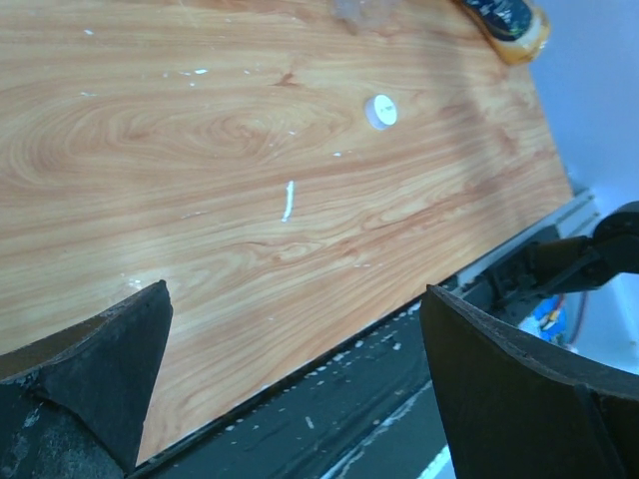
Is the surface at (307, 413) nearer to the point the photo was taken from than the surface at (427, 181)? yes
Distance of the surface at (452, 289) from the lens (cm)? That's 42.4 cm.
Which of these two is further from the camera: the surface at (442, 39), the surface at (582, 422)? My answer is the surface at (442, 39).
